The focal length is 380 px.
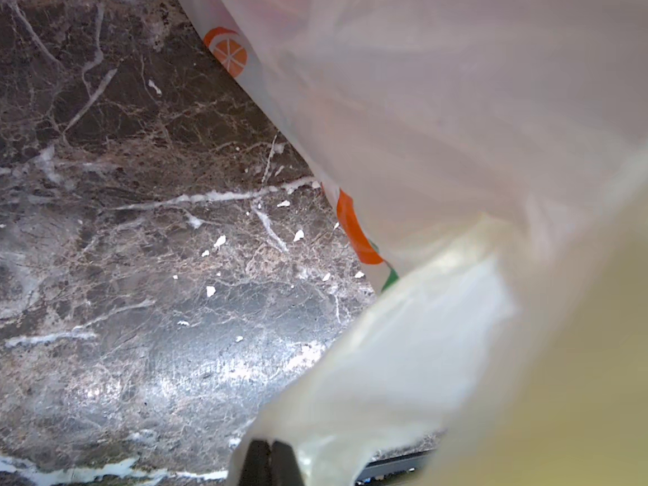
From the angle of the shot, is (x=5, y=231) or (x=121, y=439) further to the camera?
(x=121, y=439)

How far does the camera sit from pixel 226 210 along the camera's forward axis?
235 mm

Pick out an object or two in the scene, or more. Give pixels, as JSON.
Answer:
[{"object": "plastic bag", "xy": [440, 123]}]

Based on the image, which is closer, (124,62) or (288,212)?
(124,62)

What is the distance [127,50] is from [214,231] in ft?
0.364

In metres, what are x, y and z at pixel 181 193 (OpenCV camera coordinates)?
(-0.089, -0.029, 0.223)

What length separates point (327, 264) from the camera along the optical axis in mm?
268

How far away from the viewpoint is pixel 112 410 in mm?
212

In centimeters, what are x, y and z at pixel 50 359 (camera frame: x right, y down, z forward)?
(-15.8, 6.3, 19.6)

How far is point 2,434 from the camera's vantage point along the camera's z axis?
0.188 m

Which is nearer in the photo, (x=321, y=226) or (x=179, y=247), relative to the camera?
(x=179, y=247)

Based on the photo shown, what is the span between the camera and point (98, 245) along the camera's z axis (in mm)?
204

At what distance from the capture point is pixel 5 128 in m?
0.181

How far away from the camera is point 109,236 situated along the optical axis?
0.677ft

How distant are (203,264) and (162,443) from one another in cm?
10.9

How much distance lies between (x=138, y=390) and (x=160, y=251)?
0.081 meters

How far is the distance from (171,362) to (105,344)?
1.61 inches

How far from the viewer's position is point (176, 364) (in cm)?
22.7
